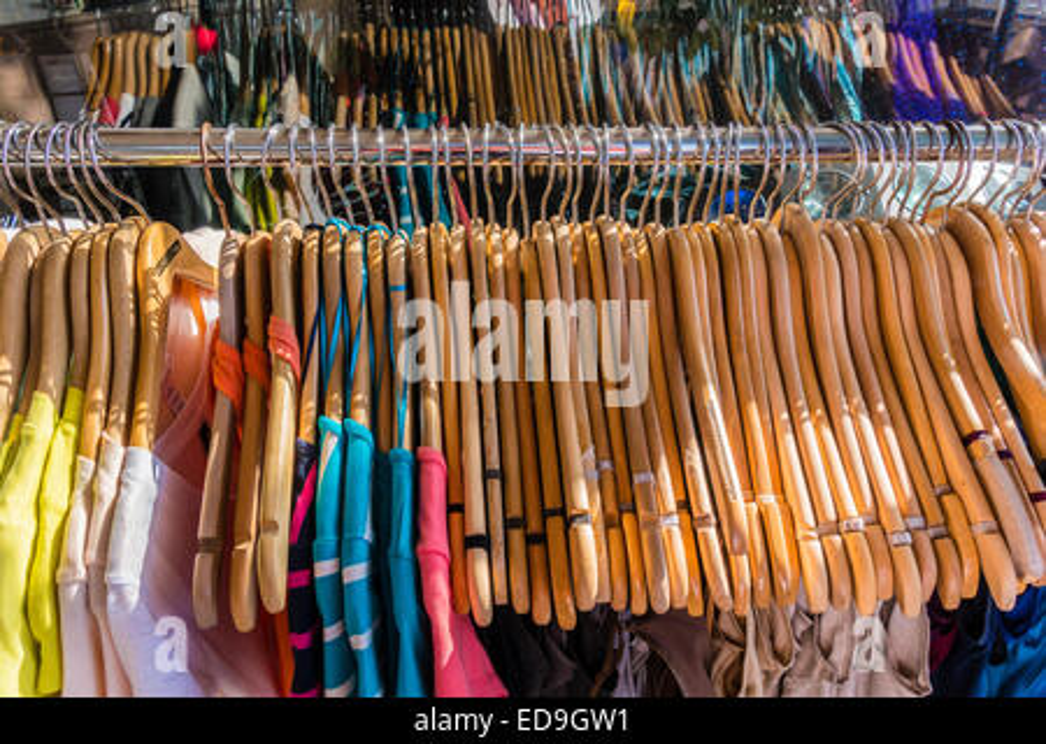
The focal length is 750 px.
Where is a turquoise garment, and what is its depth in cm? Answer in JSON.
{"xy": [333, 526], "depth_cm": 44.0}
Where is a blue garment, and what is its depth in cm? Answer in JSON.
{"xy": [361, 559], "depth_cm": 43.5}
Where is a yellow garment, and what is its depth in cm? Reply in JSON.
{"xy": [52, 542], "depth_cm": 43.0}
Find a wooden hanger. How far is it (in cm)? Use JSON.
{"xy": [249, 438], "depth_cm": 46.4}
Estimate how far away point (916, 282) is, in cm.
52.1
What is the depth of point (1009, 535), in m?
0.460
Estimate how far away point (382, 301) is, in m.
0.495
